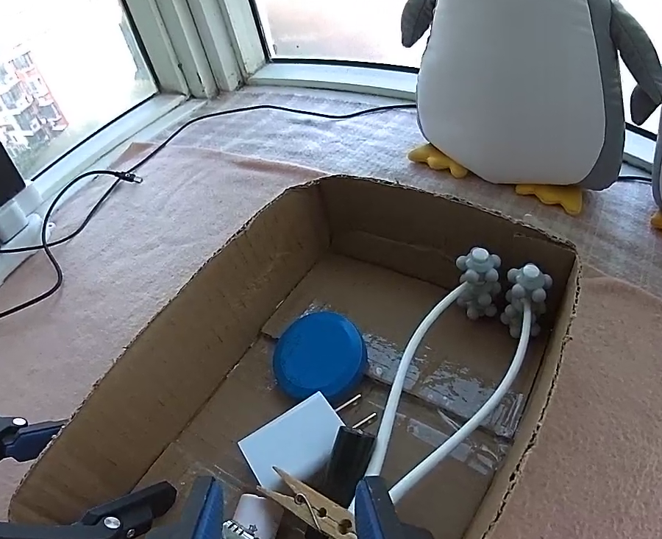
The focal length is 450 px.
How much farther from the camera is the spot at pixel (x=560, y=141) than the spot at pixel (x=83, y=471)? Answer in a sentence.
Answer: The spot at pixel (x=560, y=141) sits 12.5 cm further back.
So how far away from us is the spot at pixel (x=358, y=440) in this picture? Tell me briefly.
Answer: 17.3 cm, roughly.
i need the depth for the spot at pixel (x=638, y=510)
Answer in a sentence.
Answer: The spot at pixel (x=638, y=510) sits about 16.1 cm away.
